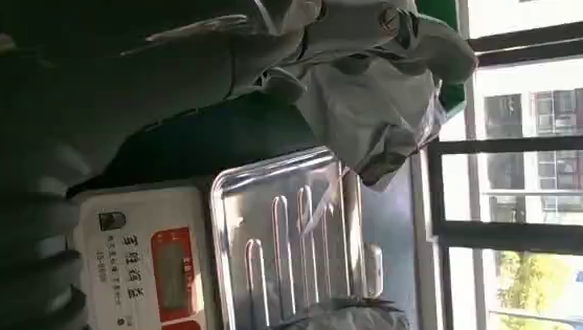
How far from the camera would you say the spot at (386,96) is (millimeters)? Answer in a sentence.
Along the camera's viewing axis, the spot at (386,96) is 277 mm out.
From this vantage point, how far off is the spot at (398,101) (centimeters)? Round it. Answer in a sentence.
The distance from the camera to the spot at (398,101) is 28 cm.
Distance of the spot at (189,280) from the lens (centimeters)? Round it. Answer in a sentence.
From the lens, the spot at (189,280) is about 34 cm away.
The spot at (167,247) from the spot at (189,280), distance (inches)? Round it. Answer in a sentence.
The vector from the spot at (167,247) to the spot at (189,280) has a length of 1 in.
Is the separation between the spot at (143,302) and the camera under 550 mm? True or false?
true
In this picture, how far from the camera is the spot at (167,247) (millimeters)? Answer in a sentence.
The spot at (167,247) lies at roughly 329 mm from the camera.
